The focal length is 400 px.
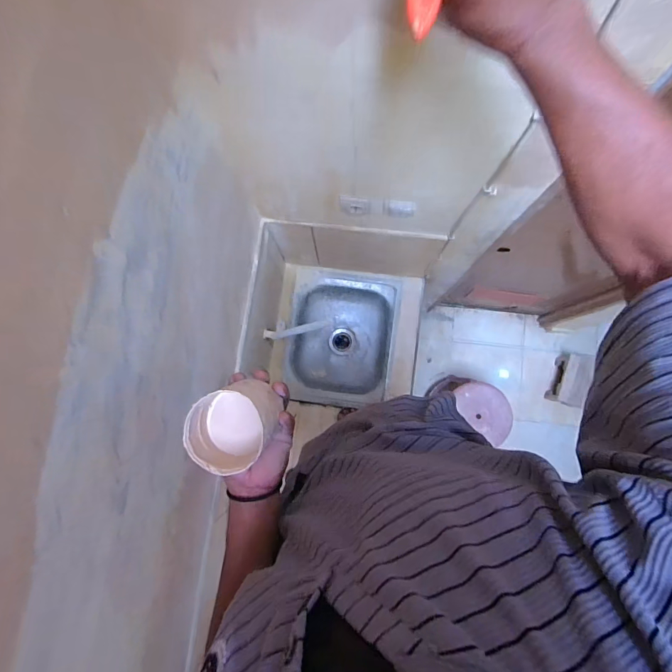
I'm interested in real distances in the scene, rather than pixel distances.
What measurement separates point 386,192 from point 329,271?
0.599 meters

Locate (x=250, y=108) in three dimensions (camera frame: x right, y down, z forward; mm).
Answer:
(-152, -404, 716)

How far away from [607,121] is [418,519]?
1.098 feet

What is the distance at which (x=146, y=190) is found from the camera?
0.596 meters

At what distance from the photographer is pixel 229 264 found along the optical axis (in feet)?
3.210

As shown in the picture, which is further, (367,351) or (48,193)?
(367,351)

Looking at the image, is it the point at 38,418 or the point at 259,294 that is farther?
the point at 259,294

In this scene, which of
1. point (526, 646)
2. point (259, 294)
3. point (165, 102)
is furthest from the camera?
point (259, 294)

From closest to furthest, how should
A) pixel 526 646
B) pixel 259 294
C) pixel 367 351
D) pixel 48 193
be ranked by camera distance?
pixel 526 646 < pixel 48 193 < pixel 259 294 < pixel 367 351

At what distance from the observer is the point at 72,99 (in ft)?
1.405

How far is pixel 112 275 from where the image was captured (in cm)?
54.4

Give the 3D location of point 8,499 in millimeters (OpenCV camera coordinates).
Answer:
(-350, 174, 431)

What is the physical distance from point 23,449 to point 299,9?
2.039 feet

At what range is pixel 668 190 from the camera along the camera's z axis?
31.2 cm

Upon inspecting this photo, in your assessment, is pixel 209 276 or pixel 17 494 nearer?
pixel 17 494

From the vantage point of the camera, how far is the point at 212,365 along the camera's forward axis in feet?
3.128

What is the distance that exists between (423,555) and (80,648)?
25.33 inches

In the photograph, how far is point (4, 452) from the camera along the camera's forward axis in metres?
0.417

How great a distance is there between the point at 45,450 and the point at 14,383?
9.8 cm

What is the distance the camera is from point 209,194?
2.664ft

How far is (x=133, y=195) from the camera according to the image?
56.8 centimetres

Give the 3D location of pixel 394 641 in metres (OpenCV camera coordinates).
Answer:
(0.029, 0.148, 0.196)

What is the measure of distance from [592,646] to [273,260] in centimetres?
127.5
